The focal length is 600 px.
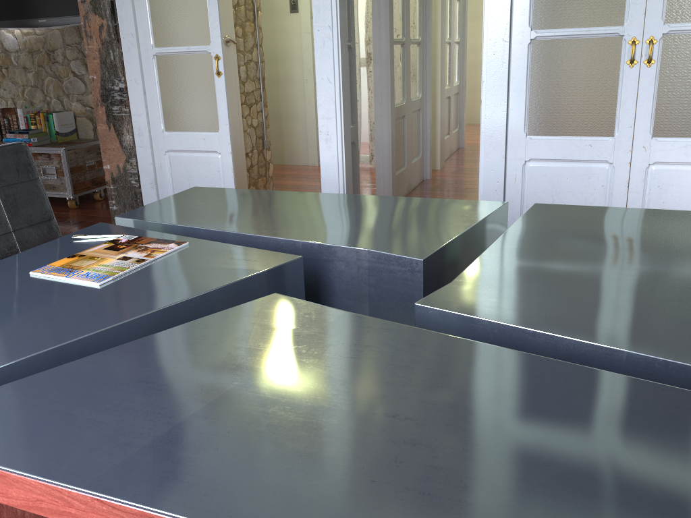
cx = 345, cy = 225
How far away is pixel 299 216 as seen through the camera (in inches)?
70.8

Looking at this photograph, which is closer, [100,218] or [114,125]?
[114,125]

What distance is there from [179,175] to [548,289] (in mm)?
2609

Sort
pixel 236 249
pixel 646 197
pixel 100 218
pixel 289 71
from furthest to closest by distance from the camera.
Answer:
1. pixel 289 71
2. pixel 100 218
3. pixel 646 197
4. pixel 236 249

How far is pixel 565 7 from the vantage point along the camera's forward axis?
8.14 ft

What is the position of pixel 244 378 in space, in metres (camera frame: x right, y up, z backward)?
(-0.15, -0.23, -0.91)

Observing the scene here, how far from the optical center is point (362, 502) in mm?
651

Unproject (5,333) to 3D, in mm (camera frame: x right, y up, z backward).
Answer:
(-622, -198, -1093)

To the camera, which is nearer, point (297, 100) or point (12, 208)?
point (12, 208)

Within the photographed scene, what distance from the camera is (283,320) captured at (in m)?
1.10

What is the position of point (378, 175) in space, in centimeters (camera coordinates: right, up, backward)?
(24, 35, -422)

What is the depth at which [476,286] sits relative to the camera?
4.00 feet

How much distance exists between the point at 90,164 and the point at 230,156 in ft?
6.92

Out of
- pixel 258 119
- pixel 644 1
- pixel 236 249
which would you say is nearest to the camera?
pixel 236 249

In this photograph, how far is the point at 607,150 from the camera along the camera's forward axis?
101 inches

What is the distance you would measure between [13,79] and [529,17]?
15.0 ft

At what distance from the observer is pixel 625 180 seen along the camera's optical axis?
2.57 metres

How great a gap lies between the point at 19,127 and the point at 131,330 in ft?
15.1

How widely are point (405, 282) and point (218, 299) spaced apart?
45 centimetres

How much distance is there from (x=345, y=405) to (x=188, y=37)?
2741mm

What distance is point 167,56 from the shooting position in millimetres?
3209

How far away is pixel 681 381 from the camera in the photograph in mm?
913

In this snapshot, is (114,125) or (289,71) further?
(289,71)
